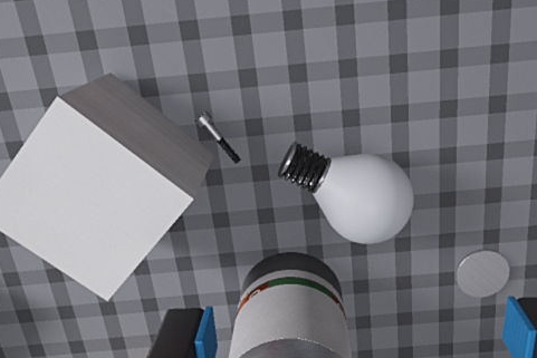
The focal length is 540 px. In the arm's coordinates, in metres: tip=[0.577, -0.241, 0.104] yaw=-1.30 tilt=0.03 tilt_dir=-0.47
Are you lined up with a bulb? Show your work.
Bulb: pixel (354, 192)
Going straight down, the gripper lands at: (341, 228)
Offset right in the image ~ 0.005 m
Offset up in the image ~ 0.014 m
Image right, in the arm's axes = (cos(yaw), sin(yaw)) = (cos(-1.30), sin(-1.30)) = (0.267, -0.964)
Image up, in the arm's axes = (-sin(yaw), cos(yaw)) = (0.964, 0.267)
Move = offset right * image right + offset up * image up = 0.005 * (0.267, -0.964) + 0.014 * (0.964, 0.267) = (0.015, -0.001) m
Target = tip + move = (0.577, -0.241) + (0.015, -0.001) = (0.592, -0.242) m
Distance to move = sqrt(0.015**2 + (-0.001)**2) = 0.015 m
Lined up (within 0.02 m)? 0.015 < 0.02, so yes
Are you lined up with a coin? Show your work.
Coin: pixel (482, 272)
Going straight down, the gripper lands at: (341, 228)
Offset right in the image ~ 0.059 m
Offset up in the image ~ -0.033 m
Image right, in the arm's axes = (cos(yaw), sin(yaw)) = (cos(-1.30), sin(-1.30)) = (0.267, -0.964)
Image up, in the arm's axes = (-sin(yaw), cos(yaw)) = (0.964, 0.267)
Move = offset right * image right + offset up * image up = 0.059 * (0.267, -0.964) + (-0.033) * (0.964, 0.267) = (-0.016, -0.066) m
Target = tip + move = (0.577, -0.241) + (-0.016, -0.066) = (0.561, -0.307) m
Distance to move = sqrt((-0.016)**2 + (-0.066)**2) = 0.068 m
Lined up (within 0.02 m)? 0.068 >= 0.02, so no
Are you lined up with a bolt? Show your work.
Bolt: pixel (217, 135)
Going straight down, the gripper lands at: (341, 228)
Offset right in the image ~ -0.042 m
Offset up in the image ~ 0.028 m
Image right, in the arm's axes = (cos(yaw), sin(yaw)) = (cos(-1.30), sin(-1.30)) = (0.267, -0.964)
Image up, in the arm's axes = (-sin(yaw), cos(yaw)) = (0.964, 0.267)
Move = offset right * image right + offset up * image up = -0.042 * (0.267, -0.964) + 0.028 * (0.964, 0.267) = (0.016, 0.048) m
Target = tip + move = (0.577, -0.241) + (0.016, 0.048) = (0.593, -0.193) m
Distance to move = sqrt(0.016**2 + 0.048**2) = 0.051 m
Lined up (within 0.02 m)? 0.051 >= 0.02, so no
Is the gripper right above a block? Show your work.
Block: pixel (97, 183)
Going straight down, the gripper lands at: (341, 228)
Offset right in the image ~ -0.072 m
Offset up in the image ~ 0.026 m
Image right, in the arm's axes = (cos(yaw), sin(yaw)) = (cos(-1.30), sin(-1.30)) = (0.267, -0.964)
Image up, in the arm's axes = (-sin(yaw), cos(yaw)) = (0.964, 0.267)
Move = offset right * image right + offset up * image up = -0.072 * (0.267, -0.964) + 0.026 * (0.964, 0.267) = (0.006, 0.076) m
Target = tip + move = (0.577, -0.241) + (0.006, 0.076) = (0.583, -0.165) m
Distance to move = sqrt(0.006**2 + 0.076**2) = 0.076 m
Lined up (within 0.02 m)? 0.076 >= 0.02, so no
